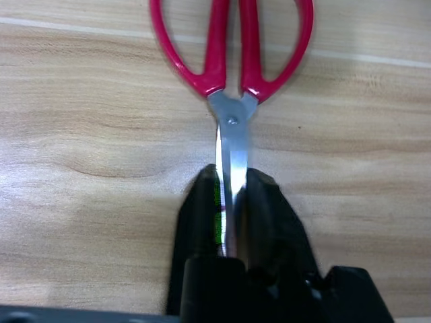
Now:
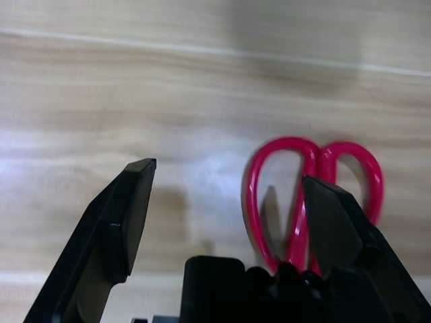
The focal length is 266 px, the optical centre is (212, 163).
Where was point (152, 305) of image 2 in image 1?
out of view
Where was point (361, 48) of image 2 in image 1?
[353, 35]
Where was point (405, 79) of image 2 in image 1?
[408, 70]
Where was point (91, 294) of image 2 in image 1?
on the gripper
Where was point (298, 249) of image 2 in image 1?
hidden
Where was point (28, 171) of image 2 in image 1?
out of view
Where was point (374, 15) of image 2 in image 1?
out of view
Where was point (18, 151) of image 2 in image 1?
out of view
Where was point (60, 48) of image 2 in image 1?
out of view
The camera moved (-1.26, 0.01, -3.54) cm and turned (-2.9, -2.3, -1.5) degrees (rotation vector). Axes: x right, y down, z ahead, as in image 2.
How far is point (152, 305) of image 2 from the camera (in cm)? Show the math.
Same point in image 1: out of view, so can't triangulate
Depth by eye ≈ 14.0 cm
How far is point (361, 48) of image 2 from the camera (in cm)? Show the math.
Same point in image 1: (353, 35)
Lens distortion: small
Without the rotation = (353, 35) rotated by (2.9, 2.3, 1.5) degrees = (375, 19)
Shift in y = 19 − 48 = -29 px
Pixels from centre = 19 − 163 = -144 px
Depth = (focal length × move down − pixels from centre × move ahead) / shift = (266 × 0.01 − (-144) × (-3.54)) / (-29) = (2.66 − 509.76) / (-29) = -507.1 / (-29) = 17.5 cm
